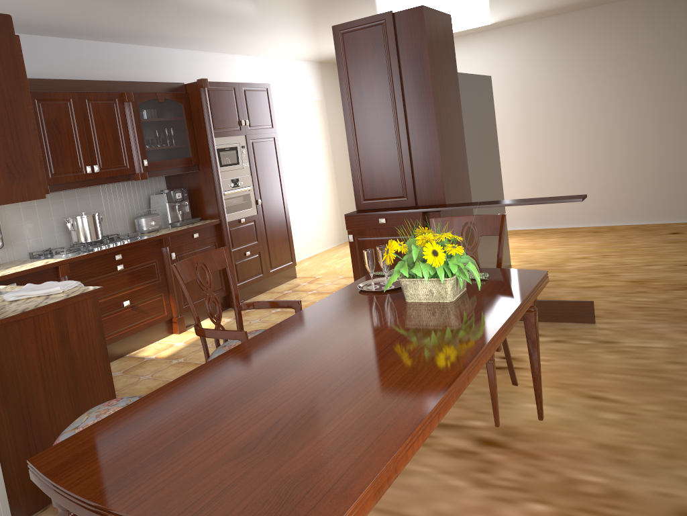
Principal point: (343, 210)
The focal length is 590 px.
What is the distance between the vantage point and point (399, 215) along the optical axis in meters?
4.23

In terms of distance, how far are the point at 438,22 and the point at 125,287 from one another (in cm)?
301

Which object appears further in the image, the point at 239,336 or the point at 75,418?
the point at 75,418

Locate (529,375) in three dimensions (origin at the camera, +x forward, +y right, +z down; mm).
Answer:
(3105, 975, 865)

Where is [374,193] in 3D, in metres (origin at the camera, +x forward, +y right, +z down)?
(4.49, 0.24, -0.13)

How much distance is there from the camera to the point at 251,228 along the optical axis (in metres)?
5.64

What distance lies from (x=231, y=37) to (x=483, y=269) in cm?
407

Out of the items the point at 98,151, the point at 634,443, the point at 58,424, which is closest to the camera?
the point at 634,443

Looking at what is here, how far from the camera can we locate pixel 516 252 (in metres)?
6.06

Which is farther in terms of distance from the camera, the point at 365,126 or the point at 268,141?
the point at 268,141

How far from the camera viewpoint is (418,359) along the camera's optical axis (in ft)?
4.88

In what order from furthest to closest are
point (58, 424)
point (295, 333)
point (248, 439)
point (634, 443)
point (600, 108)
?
point (600, 108) → point (58, 424) → point (634, 443) → point (295, 333) → point (248, 439)

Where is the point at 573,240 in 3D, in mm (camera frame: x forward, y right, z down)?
(6295, 2439, 315)

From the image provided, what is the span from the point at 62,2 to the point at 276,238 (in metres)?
2.92

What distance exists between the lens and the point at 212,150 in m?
5.15

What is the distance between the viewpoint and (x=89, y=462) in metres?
1.18

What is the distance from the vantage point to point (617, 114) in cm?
662

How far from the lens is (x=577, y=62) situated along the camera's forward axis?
6.73 meters

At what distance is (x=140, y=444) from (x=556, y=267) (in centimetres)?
465

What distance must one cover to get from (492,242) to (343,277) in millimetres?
1589

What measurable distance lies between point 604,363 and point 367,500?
2566 millimetres

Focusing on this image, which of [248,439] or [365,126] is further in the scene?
[365,126]

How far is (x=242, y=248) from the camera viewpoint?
18.1 ft
